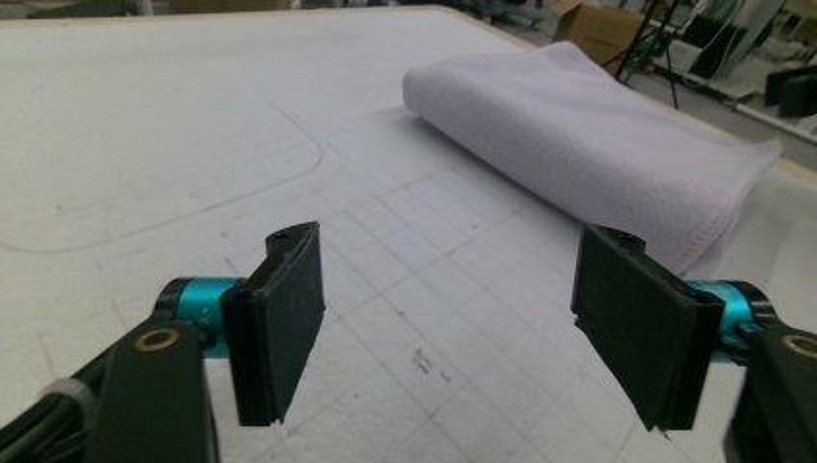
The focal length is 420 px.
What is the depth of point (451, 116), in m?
0.250
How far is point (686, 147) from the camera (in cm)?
25.2
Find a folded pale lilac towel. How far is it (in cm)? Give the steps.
Location: (588, 136)
Opposite edges: (464, 58), (739, 213)
Size in the image = sqrt((739 - 464)^2 + (213 - 58)^2) = 316 px
Actual size ≈ 17.6 cm
Distance = focal length * actual size / size in the image = 420 * 17.6 / 316 = 23.4 cm
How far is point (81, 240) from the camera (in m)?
0.157
